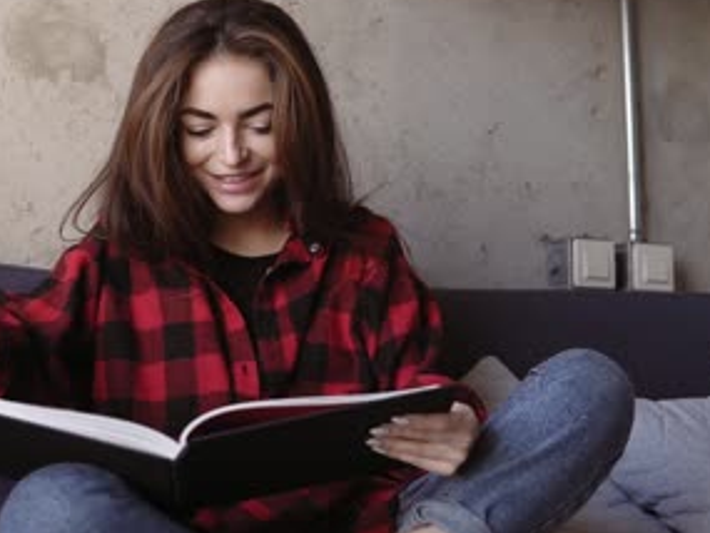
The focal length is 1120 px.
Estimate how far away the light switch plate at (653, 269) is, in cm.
201.2
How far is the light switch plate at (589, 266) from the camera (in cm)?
195.8
